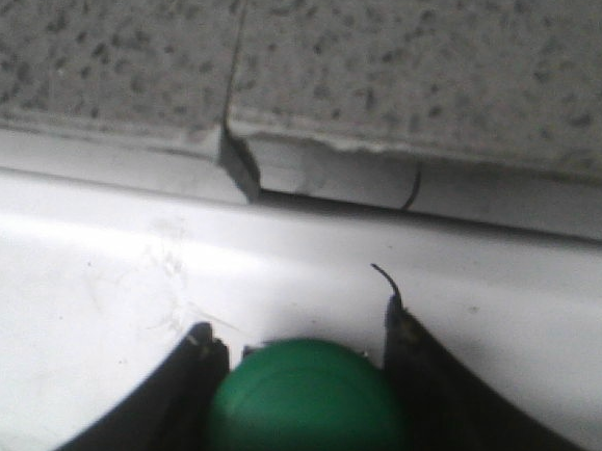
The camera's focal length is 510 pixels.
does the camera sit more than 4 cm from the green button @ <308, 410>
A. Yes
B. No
A. Yes

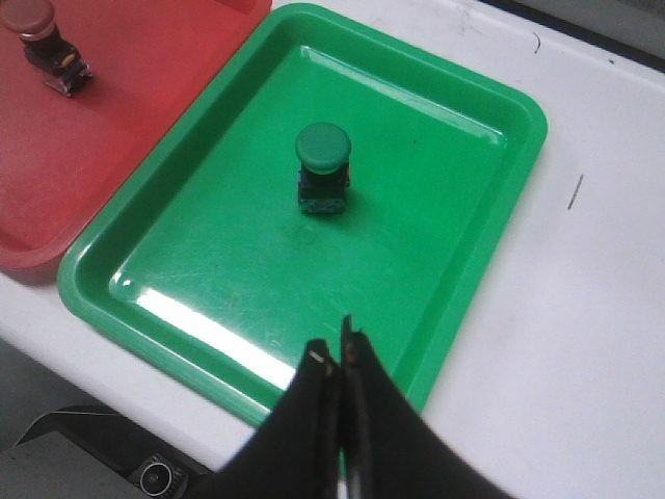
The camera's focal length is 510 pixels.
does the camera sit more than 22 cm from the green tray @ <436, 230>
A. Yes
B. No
A. Yes

